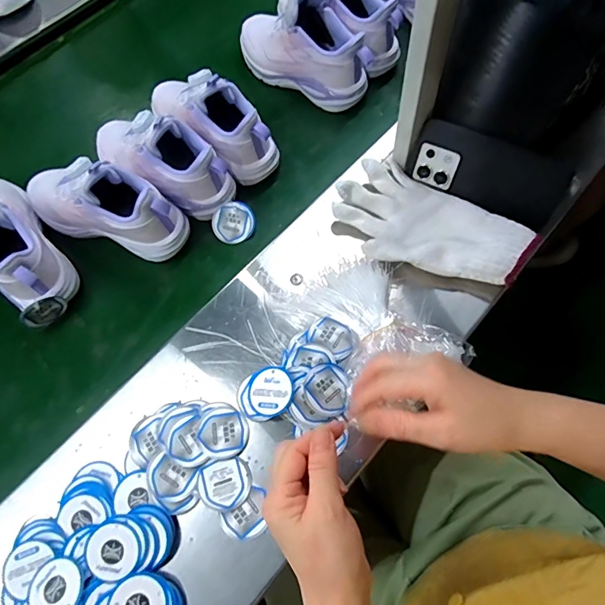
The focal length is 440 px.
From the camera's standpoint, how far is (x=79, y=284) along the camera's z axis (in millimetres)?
537

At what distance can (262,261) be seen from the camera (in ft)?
1.670

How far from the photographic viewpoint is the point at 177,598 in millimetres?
371

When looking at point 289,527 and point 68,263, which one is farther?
point 68,263

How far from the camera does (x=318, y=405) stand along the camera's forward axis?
419mm

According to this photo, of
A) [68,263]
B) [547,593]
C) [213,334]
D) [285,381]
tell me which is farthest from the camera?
[68,263]

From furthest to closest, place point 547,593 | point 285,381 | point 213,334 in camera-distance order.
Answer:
point 213,334, point 285,381, point 547,593

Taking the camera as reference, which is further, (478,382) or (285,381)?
(285,381)

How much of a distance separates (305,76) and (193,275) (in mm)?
316

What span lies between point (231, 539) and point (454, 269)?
0.337 m

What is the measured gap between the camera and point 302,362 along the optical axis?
0.442 meters

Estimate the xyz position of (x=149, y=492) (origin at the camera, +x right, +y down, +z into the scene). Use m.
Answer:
(-0.139, 0.173, 0.403)

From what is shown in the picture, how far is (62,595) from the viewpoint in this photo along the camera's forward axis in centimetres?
37.1

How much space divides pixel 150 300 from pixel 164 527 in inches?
9.99

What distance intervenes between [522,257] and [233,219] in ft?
1.070

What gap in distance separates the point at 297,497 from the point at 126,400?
238 mm

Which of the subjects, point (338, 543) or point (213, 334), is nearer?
point (338, 543)

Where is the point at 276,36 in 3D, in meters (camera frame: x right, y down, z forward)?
(-0.035, -0.363, 0.604)

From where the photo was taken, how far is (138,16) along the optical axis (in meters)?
0.727

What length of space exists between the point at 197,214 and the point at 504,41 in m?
0.377

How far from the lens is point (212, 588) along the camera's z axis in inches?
14.80

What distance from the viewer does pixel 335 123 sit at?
0.629 m

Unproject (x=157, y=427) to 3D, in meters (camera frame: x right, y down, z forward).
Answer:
(-0.141, 0.121, 0.430)
